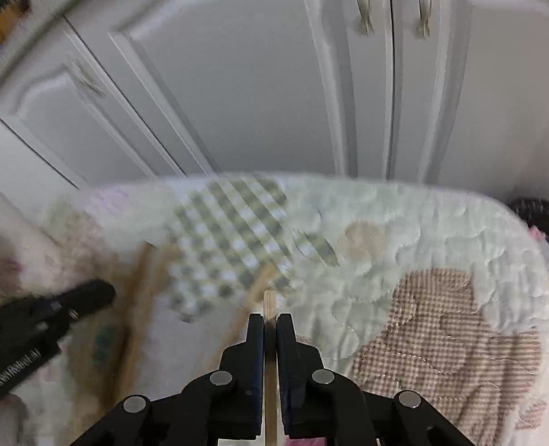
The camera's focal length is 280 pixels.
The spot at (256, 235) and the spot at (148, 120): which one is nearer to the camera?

The spot at (256, 235).

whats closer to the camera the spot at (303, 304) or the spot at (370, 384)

The spot at (370, 384).

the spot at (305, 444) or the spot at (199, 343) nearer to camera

The spot at (305, 444).

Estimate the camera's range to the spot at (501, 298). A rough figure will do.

12 cm.

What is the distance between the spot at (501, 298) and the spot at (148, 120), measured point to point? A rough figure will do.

58 cm.

